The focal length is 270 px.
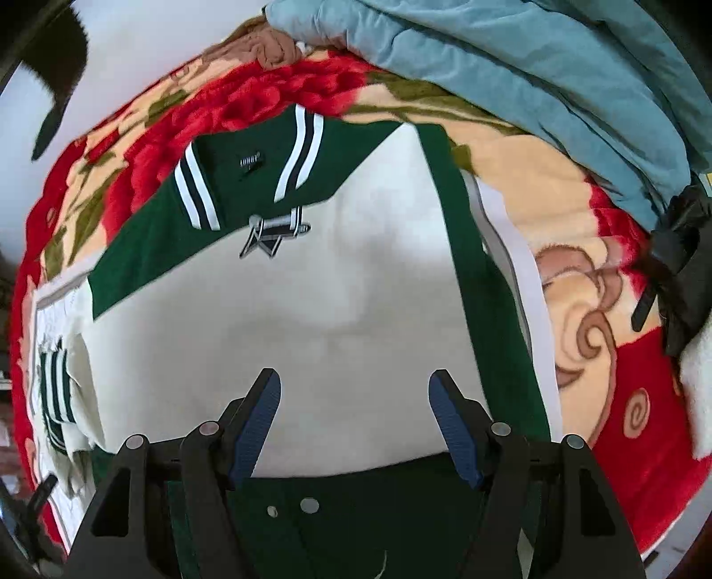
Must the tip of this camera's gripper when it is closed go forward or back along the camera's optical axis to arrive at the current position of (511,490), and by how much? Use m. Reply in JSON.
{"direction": "back", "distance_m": 0.082}

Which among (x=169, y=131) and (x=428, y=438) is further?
(x=169, y=131)

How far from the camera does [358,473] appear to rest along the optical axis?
0.532 feet

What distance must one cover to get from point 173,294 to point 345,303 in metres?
0.163

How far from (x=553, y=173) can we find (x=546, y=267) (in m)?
0.155

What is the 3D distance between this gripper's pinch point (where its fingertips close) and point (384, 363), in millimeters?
56

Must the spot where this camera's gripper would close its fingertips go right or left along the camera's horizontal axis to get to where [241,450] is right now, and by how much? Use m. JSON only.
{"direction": "left", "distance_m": 0.035}

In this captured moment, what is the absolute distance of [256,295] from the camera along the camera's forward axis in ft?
0.676

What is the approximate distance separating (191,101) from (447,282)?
0.585 metres

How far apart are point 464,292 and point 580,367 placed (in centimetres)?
15.9

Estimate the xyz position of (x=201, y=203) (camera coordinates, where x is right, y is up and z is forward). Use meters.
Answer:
(-0.175, 0.113, 0.262)

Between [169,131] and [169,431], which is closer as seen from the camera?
[169,431]

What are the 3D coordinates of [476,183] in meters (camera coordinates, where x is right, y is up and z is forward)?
(0.131, 0.129, 0.255)

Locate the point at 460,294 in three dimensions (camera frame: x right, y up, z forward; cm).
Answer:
(7.7, 0.6, 19.2)

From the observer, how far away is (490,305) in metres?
0.188

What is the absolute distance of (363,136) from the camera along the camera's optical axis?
0.829ft

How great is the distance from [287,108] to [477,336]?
33.5 centimetres

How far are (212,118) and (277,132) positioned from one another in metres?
0.183

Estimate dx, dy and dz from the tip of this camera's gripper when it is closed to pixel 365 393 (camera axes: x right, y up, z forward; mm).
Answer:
(6, -25, 48)

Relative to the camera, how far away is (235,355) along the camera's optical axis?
0.633 feet

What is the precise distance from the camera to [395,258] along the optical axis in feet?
0.675

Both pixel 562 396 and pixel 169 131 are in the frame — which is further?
pixel 169 131

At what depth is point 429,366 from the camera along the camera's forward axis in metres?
0.178

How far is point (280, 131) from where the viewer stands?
27.9 centimetres

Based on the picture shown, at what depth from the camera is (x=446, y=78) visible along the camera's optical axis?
0.910ft
